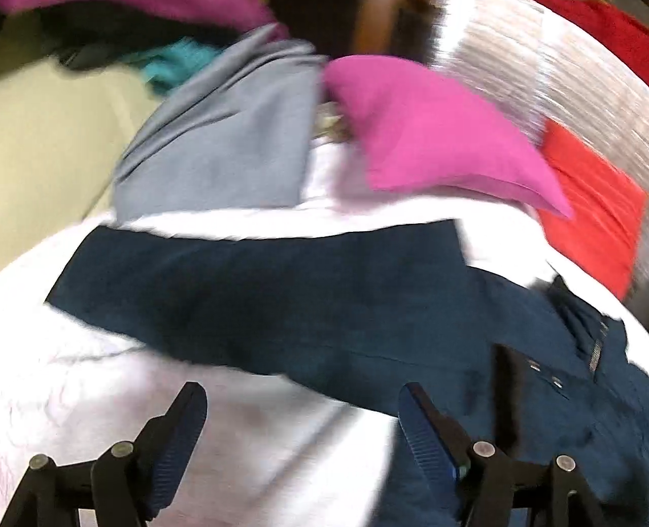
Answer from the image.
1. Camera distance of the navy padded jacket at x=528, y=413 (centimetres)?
20.5 centimetres
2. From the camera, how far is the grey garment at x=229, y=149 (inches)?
14.6 inches
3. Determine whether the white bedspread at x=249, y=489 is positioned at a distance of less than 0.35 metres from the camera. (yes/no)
yes
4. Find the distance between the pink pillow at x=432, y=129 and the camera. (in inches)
12.8 inches
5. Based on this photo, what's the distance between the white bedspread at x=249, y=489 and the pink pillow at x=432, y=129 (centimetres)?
38.3 centimetres
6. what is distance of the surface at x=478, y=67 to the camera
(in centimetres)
66.3 centimetres
